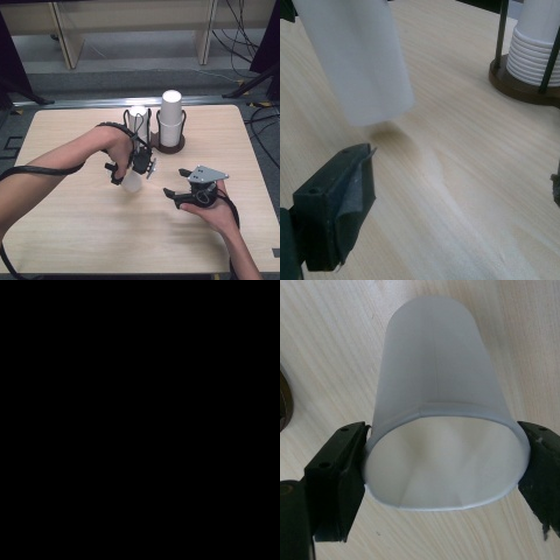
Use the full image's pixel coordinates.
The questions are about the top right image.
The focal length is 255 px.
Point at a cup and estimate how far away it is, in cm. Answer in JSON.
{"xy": [361, 64], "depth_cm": 15.5}
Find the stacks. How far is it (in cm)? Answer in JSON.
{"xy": [545, 47], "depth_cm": 23.6}
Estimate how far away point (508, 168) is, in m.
0.192
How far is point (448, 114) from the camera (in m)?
0.242
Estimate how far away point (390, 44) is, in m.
0.163
